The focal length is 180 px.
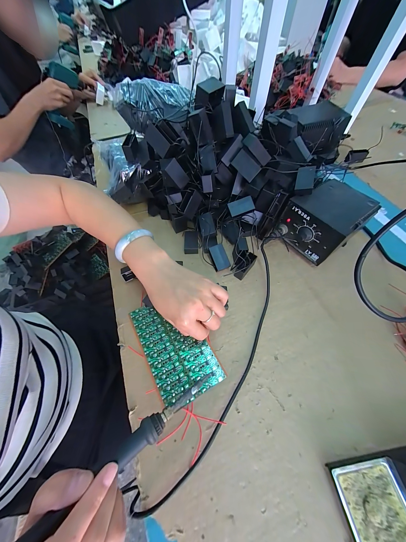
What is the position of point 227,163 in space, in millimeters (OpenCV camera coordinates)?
(45, -196, 328)

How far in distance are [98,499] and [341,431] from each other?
280mm

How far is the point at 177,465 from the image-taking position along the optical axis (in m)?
0.22

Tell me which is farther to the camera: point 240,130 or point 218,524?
point 240,130

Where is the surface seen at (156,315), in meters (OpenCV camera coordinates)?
(-0.078, 0.074, 0.301)

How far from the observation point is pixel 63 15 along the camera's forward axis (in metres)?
1.25

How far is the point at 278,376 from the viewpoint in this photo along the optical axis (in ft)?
0.87

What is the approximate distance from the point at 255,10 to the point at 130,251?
153.0 cm

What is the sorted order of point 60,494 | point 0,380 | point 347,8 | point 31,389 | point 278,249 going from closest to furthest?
point 60,494 → point 0,380 → point 31,389 → point 278,249 → point 347,8

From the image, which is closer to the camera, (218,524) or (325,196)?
(218,524)

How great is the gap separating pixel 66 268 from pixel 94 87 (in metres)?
0.76

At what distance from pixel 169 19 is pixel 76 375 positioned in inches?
52.36

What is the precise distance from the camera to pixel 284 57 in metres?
0.72

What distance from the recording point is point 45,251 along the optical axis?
0.73m

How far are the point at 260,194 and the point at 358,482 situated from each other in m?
0.41

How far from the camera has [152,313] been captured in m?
0.30

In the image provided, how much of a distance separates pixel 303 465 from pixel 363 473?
6.3 centimetres

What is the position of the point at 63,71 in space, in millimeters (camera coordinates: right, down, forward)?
(-492, -704, 634)

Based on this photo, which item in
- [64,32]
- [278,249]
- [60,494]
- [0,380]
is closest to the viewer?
[60,494]

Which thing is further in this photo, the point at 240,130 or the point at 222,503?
the point at 240,130

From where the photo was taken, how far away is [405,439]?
0.748ft

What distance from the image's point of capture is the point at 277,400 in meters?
0.25

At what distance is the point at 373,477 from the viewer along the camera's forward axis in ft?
0.66
